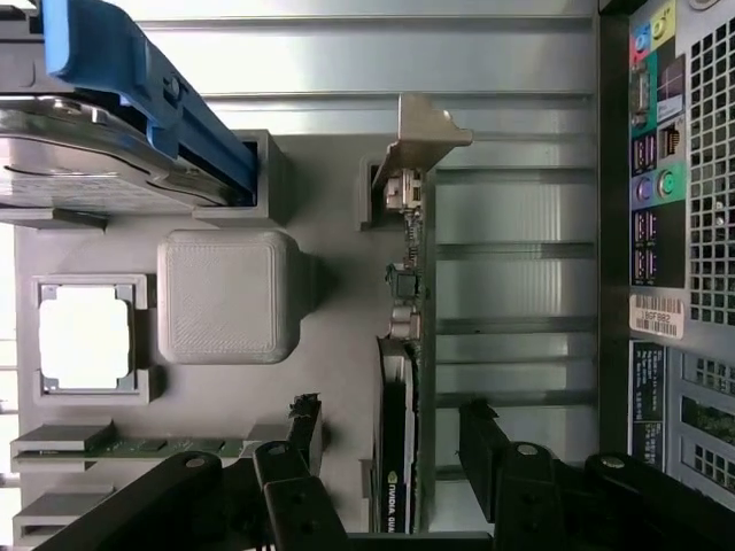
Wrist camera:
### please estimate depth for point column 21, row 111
It's roughly 88 mm from the lens.

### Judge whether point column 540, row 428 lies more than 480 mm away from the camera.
no

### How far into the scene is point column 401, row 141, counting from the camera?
I'd estimate 115 mm.

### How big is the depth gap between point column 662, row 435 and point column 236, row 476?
Something like 125 mm.

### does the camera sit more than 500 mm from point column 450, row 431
no

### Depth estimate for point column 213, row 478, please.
Roughly 96 mm.

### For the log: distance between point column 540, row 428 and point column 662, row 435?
My estimate is 58 mm.

